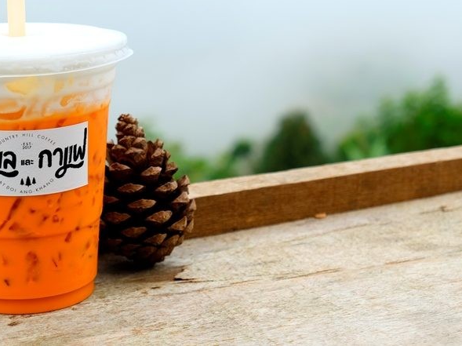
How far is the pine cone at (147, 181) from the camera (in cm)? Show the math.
Edges: (139, 122), (127, 261)
Actual size ≈ 6.9 cm
Size in pixels = √((139 - 127)² + (261 - 122)²) = 140 px
Focal length ≈ 1140 px
Distance = focal length × actual size / size in pixels = 1140 × 6.9 / 140 = 56.2 cm
